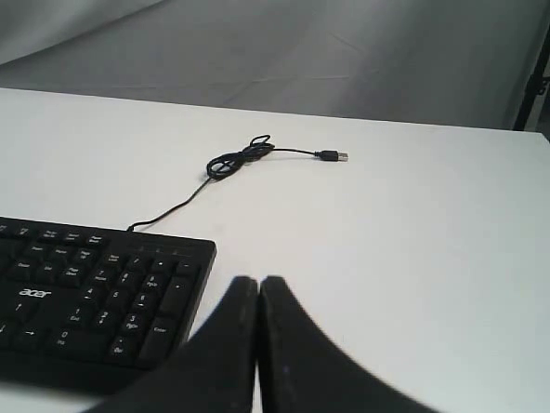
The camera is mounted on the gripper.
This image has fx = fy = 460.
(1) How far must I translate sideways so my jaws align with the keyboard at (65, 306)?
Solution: Left: 4.9 inches
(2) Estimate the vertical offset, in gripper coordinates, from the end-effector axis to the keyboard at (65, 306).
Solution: Down: 3.8 inches
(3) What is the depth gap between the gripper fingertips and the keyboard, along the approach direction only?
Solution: 6.5 inches
